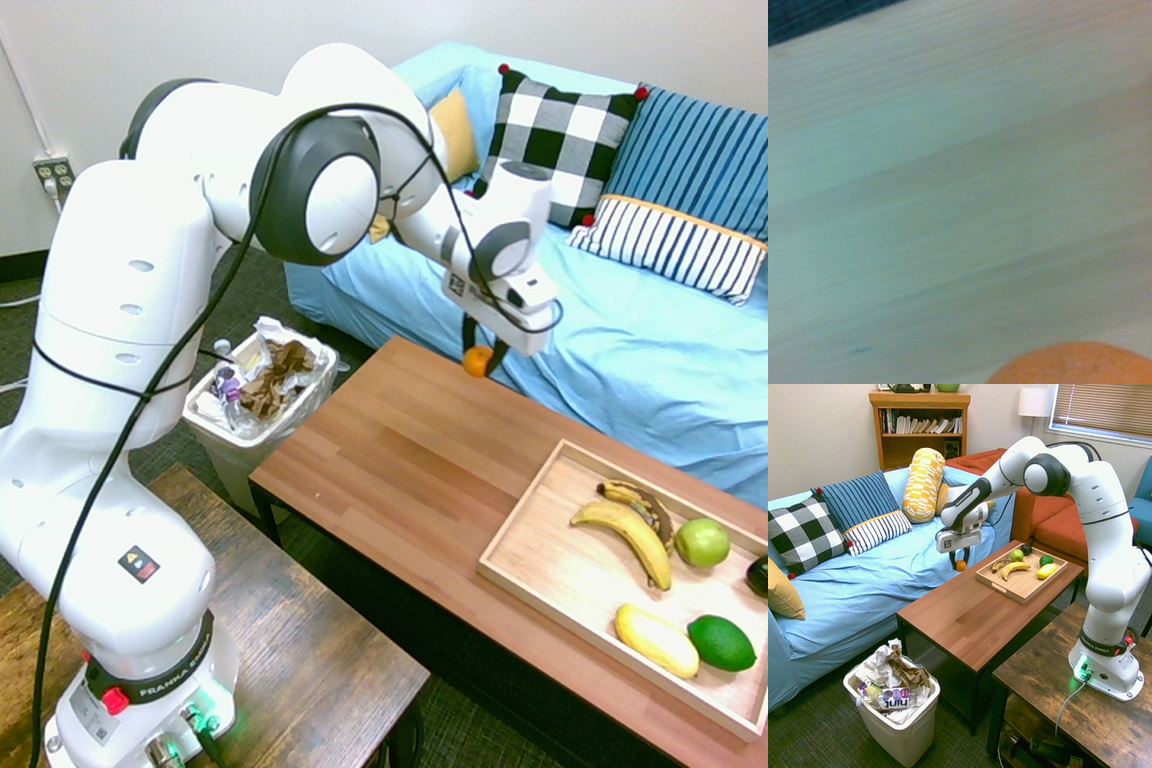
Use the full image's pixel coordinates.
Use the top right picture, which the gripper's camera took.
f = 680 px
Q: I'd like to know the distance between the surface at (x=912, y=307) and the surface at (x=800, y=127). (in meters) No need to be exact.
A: 0.09 meters
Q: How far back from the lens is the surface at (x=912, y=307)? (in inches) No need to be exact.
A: 12 inches
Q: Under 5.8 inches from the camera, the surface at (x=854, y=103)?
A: No
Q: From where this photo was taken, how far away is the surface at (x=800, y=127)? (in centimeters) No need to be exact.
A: 30 centimeters
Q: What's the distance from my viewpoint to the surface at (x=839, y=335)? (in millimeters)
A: 307 millimeters
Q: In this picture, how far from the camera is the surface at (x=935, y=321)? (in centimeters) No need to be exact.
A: 31 centimeters
